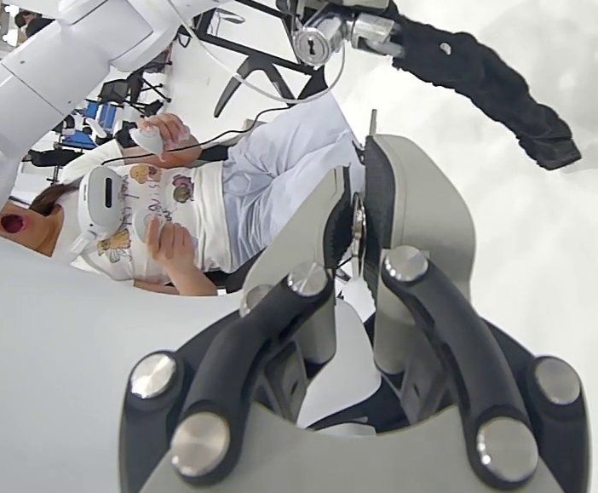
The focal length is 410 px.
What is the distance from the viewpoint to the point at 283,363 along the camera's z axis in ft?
0.288

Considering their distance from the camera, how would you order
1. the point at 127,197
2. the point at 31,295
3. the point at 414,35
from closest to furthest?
the point at 414,35, the point at 31,295, the point at 127,197

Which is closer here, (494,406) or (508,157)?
(494,406)

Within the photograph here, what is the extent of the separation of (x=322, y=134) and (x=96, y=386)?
2.008ft

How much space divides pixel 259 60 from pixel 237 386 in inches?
42.55

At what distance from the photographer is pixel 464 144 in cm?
45.6

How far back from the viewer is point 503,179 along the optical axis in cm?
41.2

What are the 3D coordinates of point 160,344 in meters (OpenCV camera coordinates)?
(-0.139, 0.096, 0.460)

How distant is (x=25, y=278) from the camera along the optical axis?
0.404m

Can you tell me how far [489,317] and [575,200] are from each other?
15.6 cm

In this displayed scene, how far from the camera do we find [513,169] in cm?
40.0

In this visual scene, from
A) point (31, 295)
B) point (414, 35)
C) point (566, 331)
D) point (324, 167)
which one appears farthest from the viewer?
point (324, 167)

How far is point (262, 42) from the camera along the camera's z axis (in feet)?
8.314

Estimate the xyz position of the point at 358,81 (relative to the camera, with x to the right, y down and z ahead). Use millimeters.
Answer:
(89, -270, 635)

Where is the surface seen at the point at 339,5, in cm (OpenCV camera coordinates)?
(1.6, -11.4, 17.6)

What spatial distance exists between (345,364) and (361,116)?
0.366 m

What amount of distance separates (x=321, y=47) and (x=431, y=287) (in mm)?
144

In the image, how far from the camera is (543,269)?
0.375 metres

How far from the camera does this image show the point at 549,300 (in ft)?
1.216

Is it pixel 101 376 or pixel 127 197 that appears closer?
pixel 101 376

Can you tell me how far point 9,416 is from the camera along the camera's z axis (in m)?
0.354

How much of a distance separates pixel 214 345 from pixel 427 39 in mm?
177

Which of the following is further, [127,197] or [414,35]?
[127,197]
